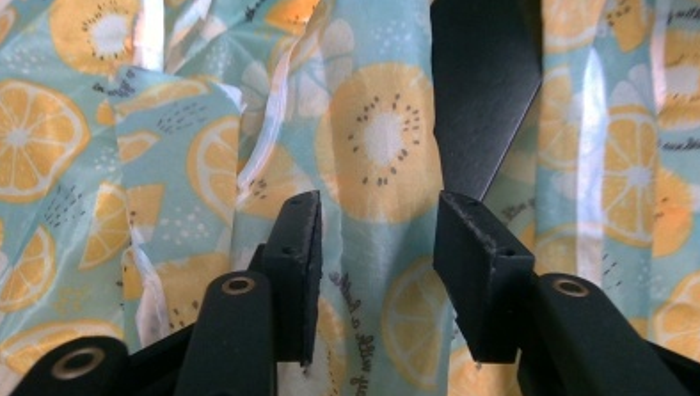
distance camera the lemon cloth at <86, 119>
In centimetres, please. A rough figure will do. about 15 centimeters
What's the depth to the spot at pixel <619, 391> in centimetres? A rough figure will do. about 5 centimeters
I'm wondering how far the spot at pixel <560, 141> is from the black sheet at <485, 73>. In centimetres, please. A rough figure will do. about 4 centimeters
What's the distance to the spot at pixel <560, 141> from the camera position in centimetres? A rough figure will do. about 14 centimeters
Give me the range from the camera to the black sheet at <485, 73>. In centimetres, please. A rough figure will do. about 15 centimeters
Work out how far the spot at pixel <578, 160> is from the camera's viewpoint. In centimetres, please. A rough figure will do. about 14 centimeters
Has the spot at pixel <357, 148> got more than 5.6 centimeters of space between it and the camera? yes
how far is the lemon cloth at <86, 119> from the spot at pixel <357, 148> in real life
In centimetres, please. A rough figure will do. about 11 centimeters
